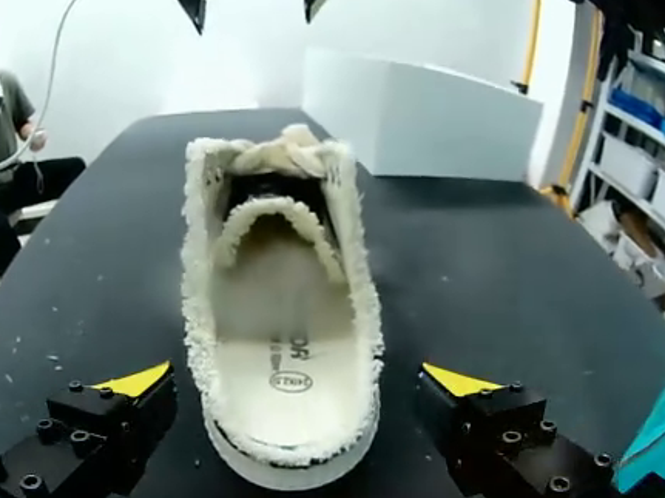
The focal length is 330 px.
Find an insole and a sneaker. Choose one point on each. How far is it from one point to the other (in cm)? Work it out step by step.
Insole: pixel (286, 352), depth ≈ 14.1 cm
Sneaker: pixel (278, 306), depth ≈ 16.1 cm
Offset across the image ≈ 1.9 cm
Depth offset = 16.1 - 14.1 = 2.0 cm
Total distance = √(offset across the image² + depth offset²) = √(1.9² + 2.0²) = 2.8 cm
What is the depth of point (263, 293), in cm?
16.5
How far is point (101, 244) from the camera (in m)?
0.241
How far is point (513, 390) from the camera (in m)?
0.068
